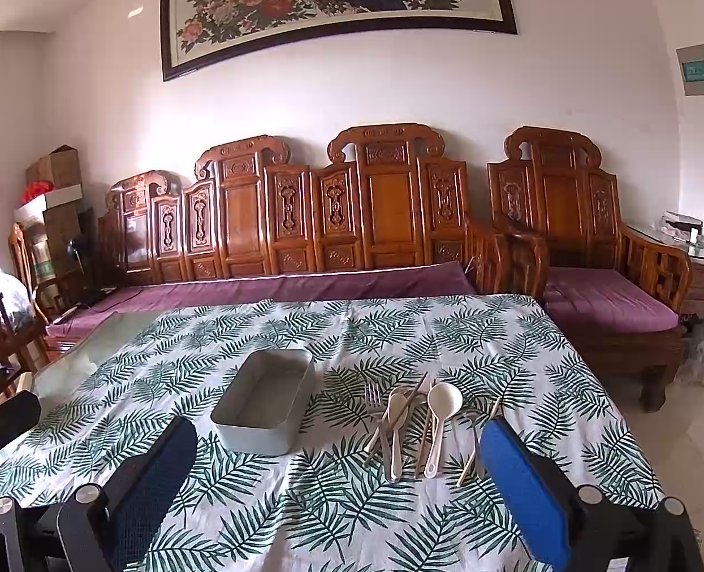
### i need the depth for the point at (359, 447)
~0.45 metres.

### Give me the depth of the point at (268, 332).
~0.80 metres.

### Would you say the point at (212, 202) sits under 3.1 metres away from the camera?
Yes.

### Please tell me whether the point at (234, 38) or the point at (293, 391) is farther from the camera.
The point at (234, 38).

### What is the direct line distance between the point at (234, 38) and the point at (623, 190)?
~2.10 metres.

